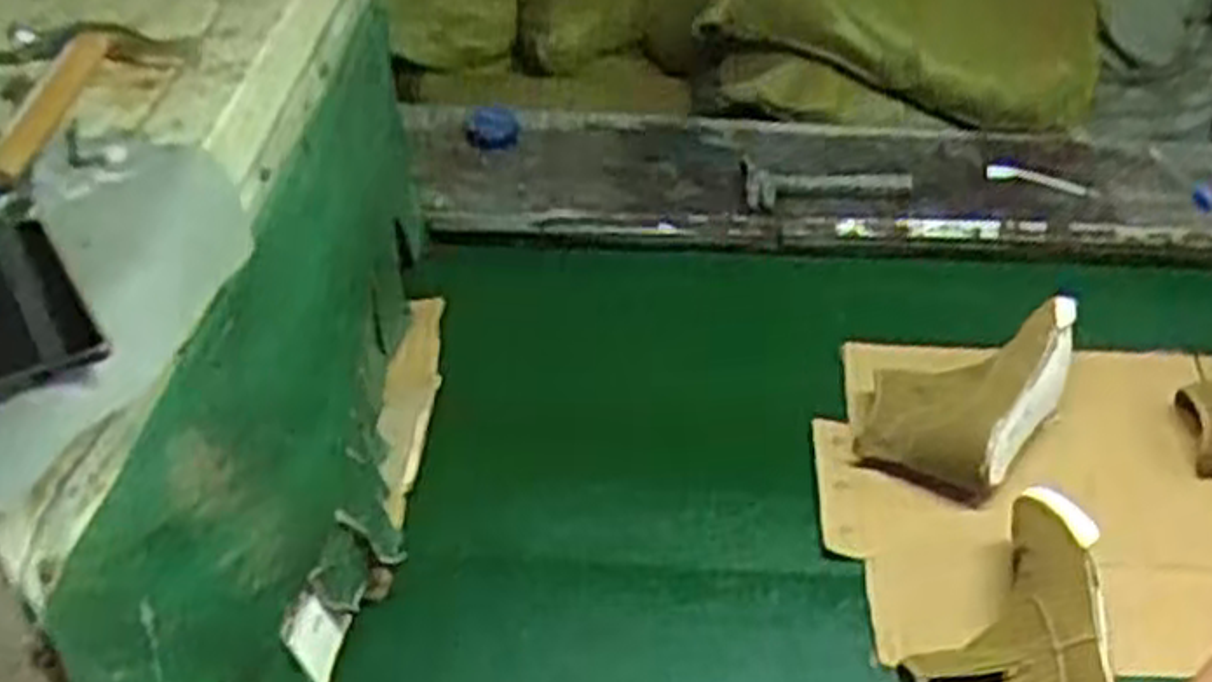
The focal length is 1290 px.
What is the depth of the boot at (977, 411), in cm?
126.7
